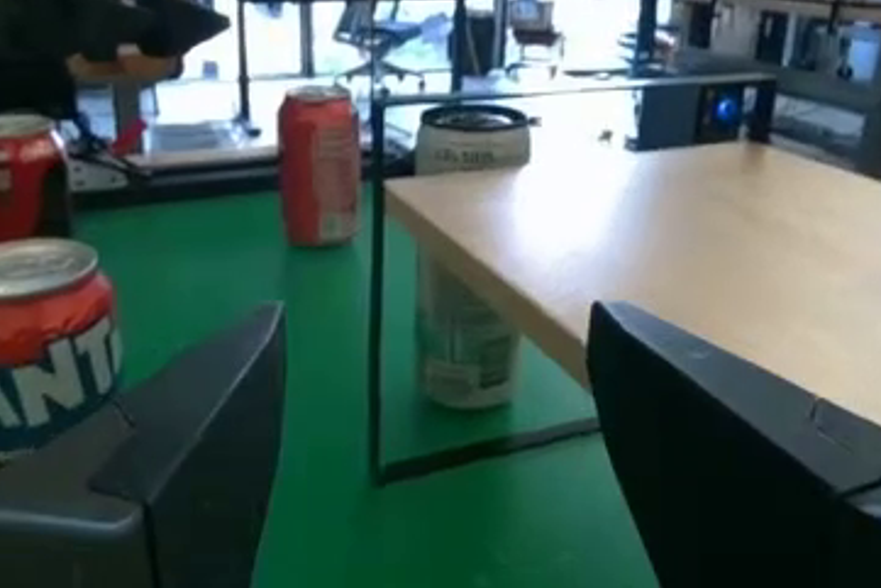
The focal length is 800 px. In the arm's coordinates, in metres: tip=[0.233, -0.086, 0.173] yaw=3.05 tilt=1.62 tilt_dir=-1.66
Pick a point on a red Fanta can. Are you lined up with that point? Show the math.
Red Fanta can: pixel (25, 347)
Spot straight below the gripper: below the image
Offset right in the image ≈ -0.140 m
Offset up in the image ≈ 0.163 m
Image right, in the arm's axes = (cos(yaw), sin(yaw)) = (cos(3.05), sin(3.05)) = (-0.996, 0.091)
Image up, in the arm's axes = (-sin(yaw), cos(yaw)) = (-0.091, -0.996)
Move = offset right × image right + offset up × image up = -0.140 × (-0.996, 0.091) + 0.163 × (-0.091, -0.996) = (0.125, -0.175) m
Target = tip + move = (0.233, -0.086) + (0.125, -0.175) = (0.358, -0.261) m
Distance to move = √(0.125² + (-0.175)²) = 0.215 m
Lined up (within 0.02 m)? 0.215 ≥ 0.02, so no
